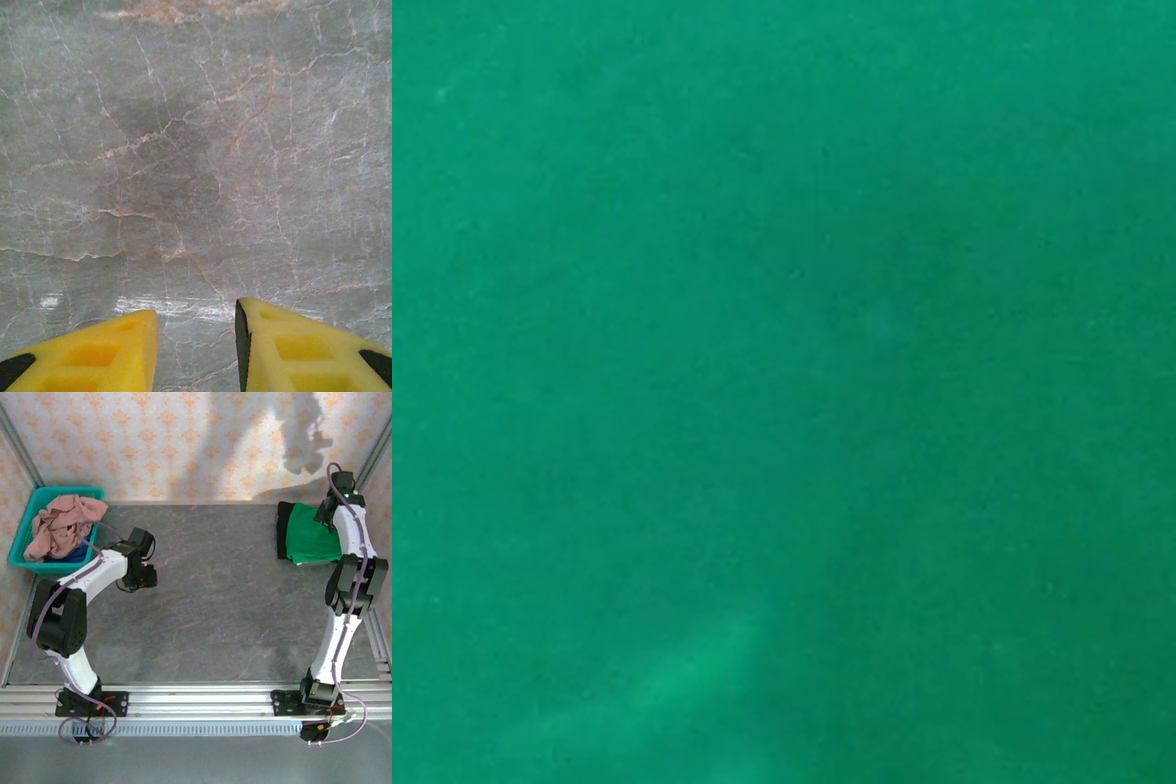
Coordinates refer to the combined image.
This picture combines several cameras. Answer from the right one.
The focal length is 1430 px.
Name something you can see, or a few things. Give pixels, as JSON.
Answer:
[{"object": "green t-shirt", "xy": [653, 504]}]

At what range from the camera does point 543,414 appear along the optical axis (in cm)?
17.2

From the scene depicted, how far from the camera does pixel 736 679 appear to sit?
165 mm

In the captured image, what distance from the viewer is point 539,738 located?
0.164 m

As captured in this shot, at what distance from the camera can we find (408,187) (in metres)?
0.180

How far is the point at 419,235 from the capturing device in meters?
0.178

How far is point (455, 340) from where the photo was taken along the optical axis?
175mm
